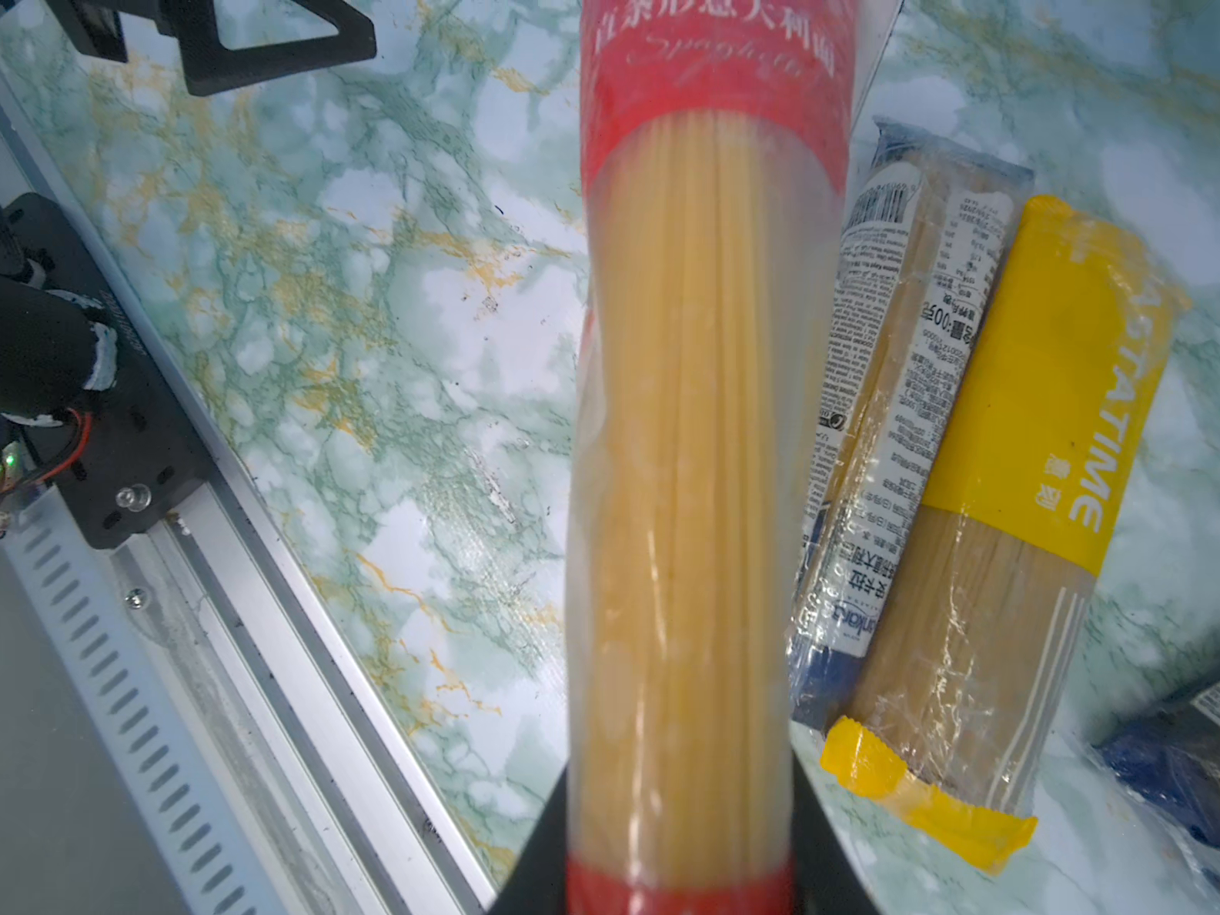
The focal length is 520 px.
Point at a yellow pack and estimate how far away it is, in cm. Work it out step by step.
Pixel: (1034, 463)
Opposite edges: (1011, 533), (1117, 228)
Size in the image = √((1117 - 1011)² + (533 - 228)²) = 323 px
Actual size ≈ 14.4 cm
Depth = focal length · actual size / size in the image = 520 · 14.4 / 323 = 23.2 cm
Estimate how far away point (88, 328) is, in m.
0.274
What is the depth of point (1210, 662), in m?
0.238
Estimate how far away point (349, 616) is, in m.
0.267
